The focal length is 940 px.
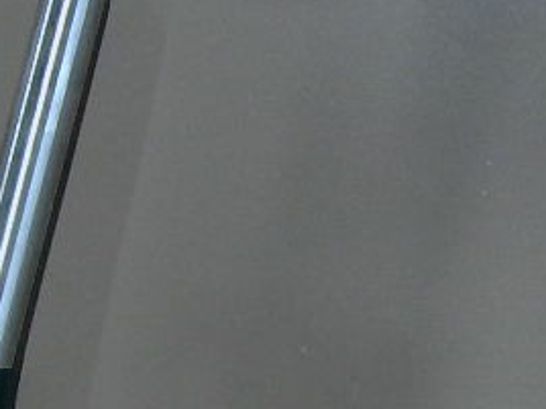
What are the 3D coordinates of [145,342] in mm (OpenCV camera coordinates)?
(-53, 58, 393)

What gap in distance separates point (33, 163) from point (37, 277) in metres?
0.05

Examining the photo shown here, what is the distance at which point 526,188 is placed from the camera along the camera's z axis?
0.37m

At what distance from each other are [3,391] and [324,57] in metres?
0.19

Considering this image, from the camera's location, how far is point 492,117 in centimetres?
37.9

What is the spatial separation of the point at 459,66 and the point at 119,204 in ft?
0.50

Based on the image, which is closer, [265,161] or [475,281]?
[475,281]

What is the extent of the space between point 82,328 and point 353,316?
4.48 inches

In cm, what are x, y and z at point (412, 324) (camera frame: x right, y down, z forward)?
(5.6, 4.8, 37.3)

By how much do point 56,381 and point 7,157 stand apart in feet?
0.31

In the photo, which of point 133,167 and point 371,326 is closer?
point 371,326

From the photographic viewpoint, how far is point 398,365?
1.220 ft

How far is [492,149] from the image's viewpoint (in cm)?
37.7

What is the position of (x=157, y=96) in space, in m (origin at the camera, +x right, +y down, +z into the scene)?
(-0.047, -0.044, 0.408)

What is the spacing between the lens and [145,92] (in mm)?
409

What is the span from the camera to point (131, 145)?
1.334 feet

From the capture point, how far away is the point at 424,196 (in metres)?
0.38

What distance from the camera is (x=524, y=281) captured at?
0.37 m

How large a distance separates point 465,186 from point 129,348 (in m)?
0.15

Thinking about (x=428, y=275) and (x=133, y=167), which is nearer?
(x=428, y=275)

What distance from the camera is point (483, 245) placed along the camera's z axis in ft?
1.22
